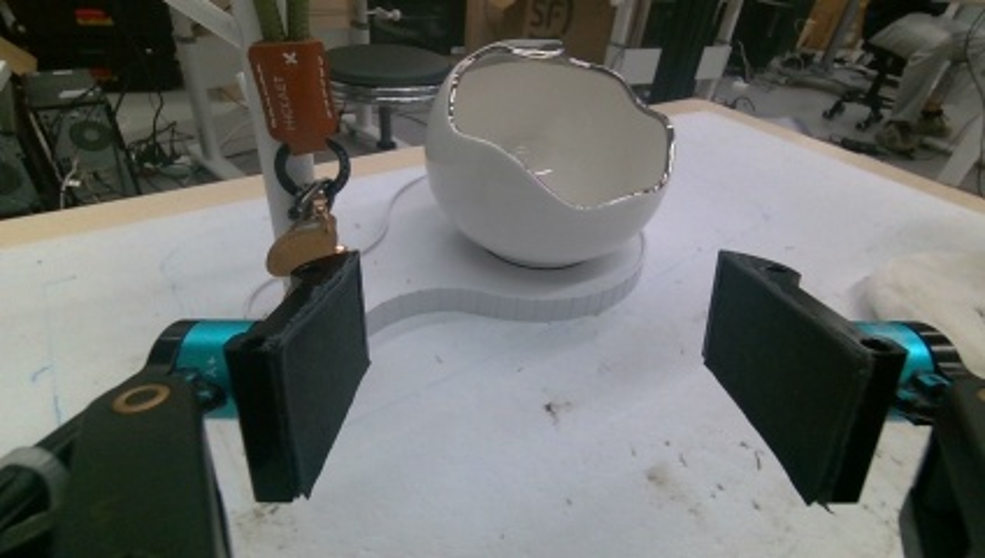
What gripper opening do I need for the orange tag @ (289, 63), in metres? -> Roughly 0.023 metres.
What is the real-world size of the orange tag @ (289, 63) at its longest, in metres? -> Roughly 0.038 metres.
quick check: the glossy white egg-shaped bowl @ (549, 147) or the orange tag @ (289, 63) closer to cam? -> The orange tag.
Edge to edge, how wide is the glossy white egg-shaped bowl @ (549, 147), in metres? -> Roughly 0.123 metres.
